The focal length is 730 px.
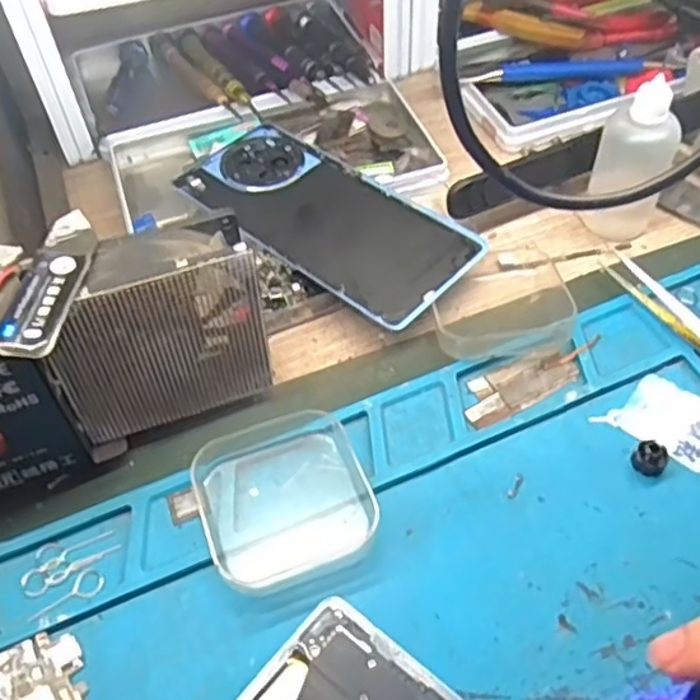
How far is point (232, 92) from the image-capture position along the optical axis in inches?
17.16

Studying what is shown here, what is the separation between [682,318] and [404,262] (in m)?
0.13

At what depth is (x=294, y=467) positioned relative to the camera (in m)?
0.30

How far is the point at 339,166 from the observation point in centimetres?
39.7

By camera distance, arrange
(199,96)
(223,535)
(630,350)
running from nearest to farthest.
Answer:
(223,535)
(630,350)
(199,96)

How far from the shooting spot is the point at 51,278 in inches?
9.77

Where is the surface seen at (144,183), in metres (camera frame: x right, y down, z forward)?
(-0.118, -0.095, 0.421)

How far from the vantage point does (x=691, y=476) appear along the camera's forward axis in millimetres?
295

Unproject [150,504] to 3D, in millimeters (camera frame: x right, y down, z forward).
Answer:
(-80, 62, 293)

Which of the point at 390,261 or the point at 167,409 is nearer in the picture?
the point at 167,409

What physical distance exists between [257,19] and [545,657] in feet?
1.41

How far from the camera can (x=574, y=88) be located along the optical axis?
1.472 ft

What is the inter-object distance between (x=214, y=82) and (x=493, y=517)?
0.31 m

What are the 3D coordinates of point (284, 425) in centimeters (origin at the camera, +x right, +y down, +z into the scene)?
(-2.7, 3.1, 30.0)

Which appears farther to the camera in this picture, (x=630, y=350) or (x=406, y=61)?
(x=406, y=61)

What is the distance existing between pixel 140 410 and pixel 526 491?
0.524 feet

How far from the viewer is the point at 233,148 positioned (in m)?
0.41

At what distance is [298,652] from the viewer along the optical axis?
0.25 metres

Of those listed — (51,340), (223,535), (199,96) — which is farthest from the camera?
(199,96)

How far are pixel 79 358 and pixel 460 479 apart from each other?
6.08 inches

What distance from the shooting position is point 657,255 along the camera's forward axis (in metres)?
0.38

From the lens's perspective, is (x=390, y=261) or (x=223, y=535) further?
(x=390, y=261)

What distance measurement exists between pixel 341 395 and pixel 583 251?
0.15 metres
